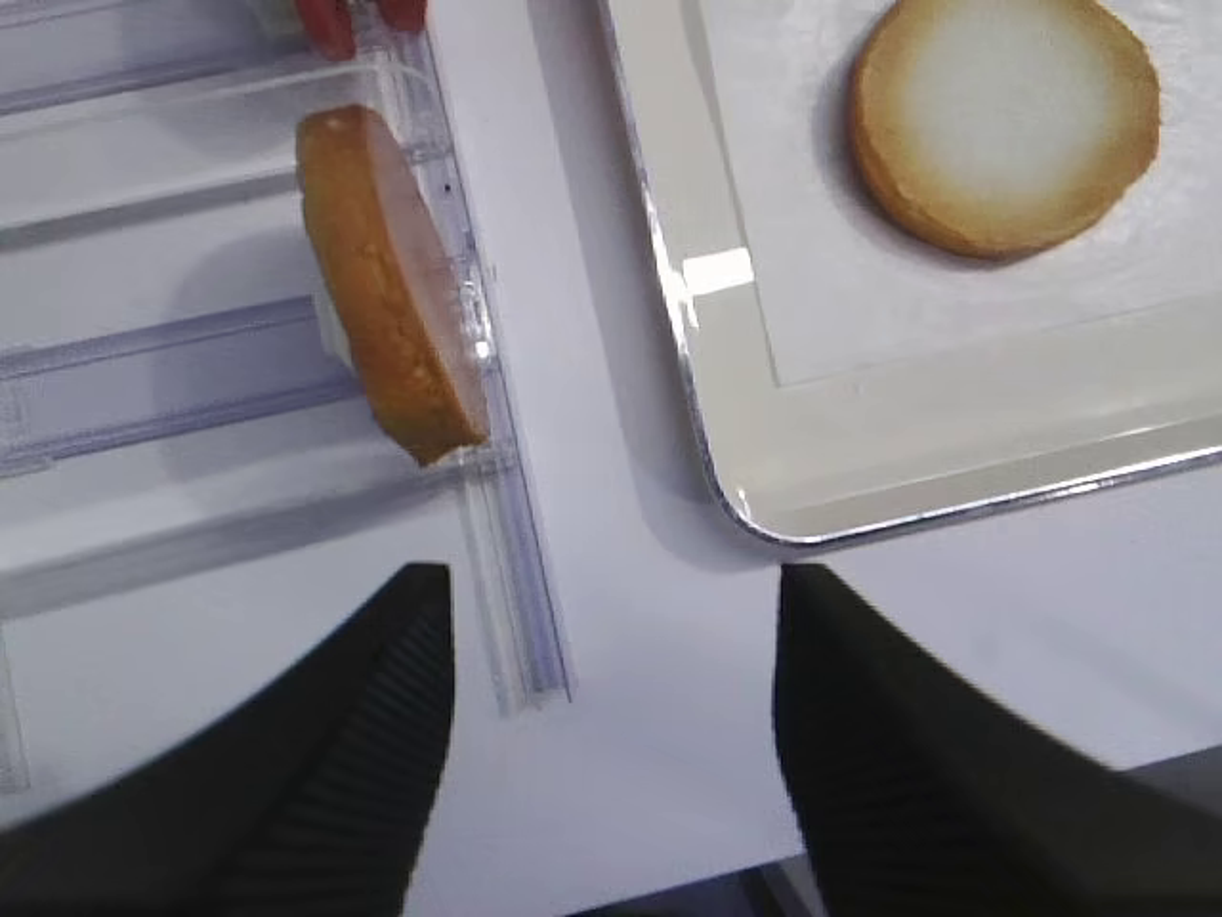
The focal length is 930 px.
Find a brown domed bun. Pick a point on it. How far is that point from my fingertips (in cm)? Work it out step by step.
Where the fingertips would meet: at (620, 631), depth ≈ 12.1 cm
Brown domed bun: at (392, 316), depth ≈ 20.6 cm
Forward = object depth − fingertip depth = 20.6 − 12.1 = 8.5 cm
Right of the fingertips ≈ -5.0 cm
Down from the fingertips ≈ -5.0 cm
Distance = √(forward² + right² + down²) = √(8.5² + (-5.0)² + (-5.0)²) = 11.1 cm
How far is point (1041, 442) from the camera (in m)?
0.311
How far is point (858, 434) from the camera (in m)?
0.308
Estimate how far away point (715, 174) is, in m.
0.311
